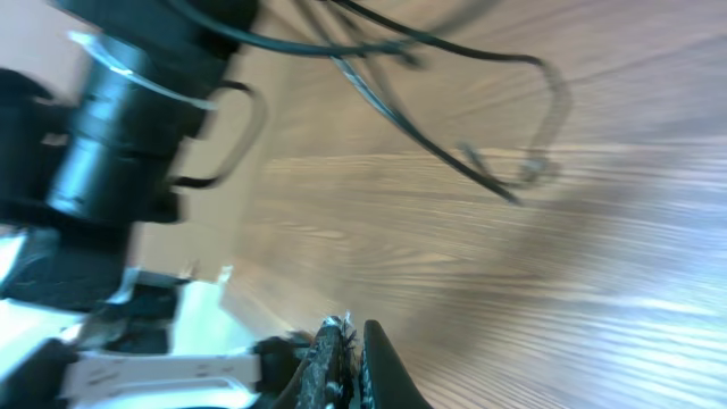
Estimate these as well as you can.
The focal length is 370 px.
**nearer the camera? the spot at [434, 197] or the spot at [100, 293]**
Looking at the spot at [434, 197] and the spot at [100, 293], what sits nearer the lens is the spot at [100, 293].

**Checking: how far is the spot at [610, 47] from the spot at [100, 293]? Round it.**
Measured in 3D, the distance from the spot at [610, 47] to the spot at [100, 293] is 58 cm.

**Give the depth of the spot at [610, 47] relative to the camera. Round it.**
In this image, the depth of the spot at [610, 47] is roughly 45 cm.

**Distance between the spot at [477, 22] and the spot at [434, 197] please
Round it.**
The spot at [477, 22] and the spot at [434, 197] are 32 cm apart.

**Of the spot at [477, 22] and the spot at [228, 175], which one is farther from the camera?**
Ranking the spot at [228, 175] and the spot at [477, 22] by depth, the farther comes out as the spot at [228, 175].

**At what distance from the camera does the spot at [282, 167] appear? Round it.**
The estimated depth of the spot at [282, 167] from the camera is 99 cm.

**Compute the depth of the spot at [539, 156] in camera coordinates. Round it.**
From where the picture was taken, the spot at [539, 156] is about 47 cm away.

